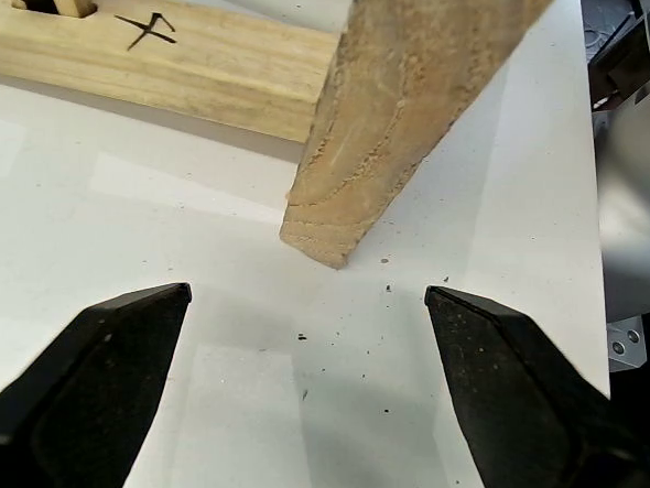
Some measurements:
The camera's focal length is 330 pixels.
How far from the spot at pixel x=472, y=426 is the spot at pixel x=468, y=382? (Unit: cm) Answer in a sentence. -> The spot at pixel x=468, y=382 and the spot at pixel x=472, y=426 are 1.0 cm apart.
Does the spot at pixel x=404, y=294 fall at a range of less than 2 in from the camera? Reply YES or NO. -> NO
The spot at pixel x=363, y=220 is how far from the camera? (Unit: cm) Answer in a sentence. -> Measured from the camera, the spot at pixel x=363, y=220 is 9.5 cm away.
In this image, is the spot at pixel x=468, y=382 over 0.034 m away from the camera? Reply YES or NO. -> YES
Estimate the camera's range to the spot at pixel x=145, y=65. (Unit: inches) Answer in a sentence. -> The range from the camera to the spot at pixel x=145, y=65 is 4.8 in.
